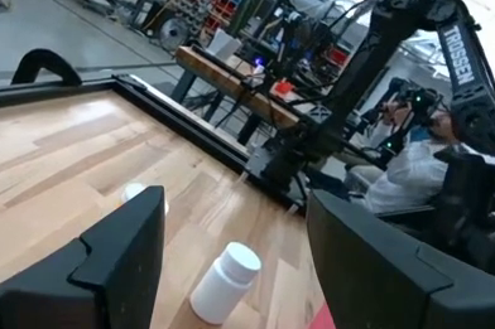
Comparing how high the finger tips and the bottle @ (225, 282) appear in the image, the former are higher.
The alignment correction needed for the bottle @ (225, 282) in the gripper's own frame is 0.3 inches to the right and 7.4 inches down.
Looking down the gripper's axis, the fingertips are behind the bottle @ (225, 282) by 8.0 inches.
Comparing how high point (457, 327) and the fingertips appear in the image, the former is lower.
